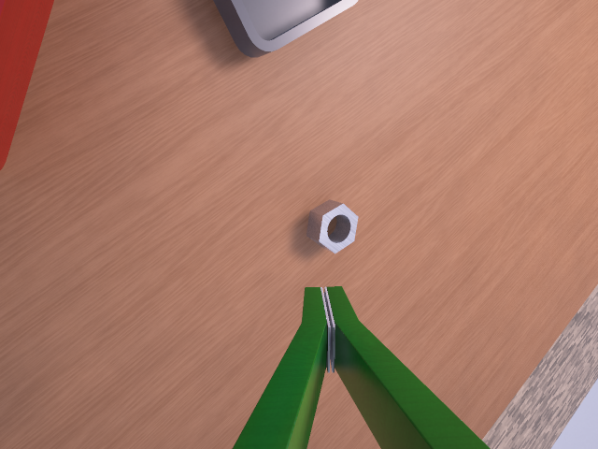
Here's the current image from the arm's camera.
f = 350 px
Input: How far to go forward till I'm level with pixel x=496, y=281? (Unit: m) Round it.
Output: 0.25 m
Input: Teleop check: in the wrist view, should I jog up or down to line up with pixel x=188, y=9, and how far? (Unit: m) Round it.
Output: Up: 0.12 m
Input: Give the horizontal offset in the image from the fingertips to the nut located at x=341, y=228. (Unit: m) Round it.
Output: Right: 0.03 m
